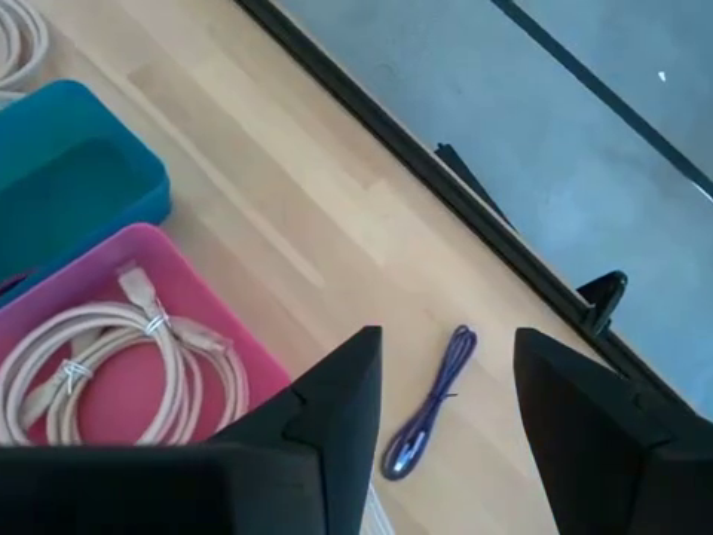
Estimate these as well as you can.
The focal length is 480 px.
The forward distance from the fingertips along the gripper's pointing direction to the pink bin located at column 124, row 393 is 230 mm.
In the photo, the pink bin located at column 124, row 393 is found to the left of the gripper.
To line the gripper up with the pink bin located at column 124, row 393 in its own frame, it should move 241 mm to the left and 178 mm down.
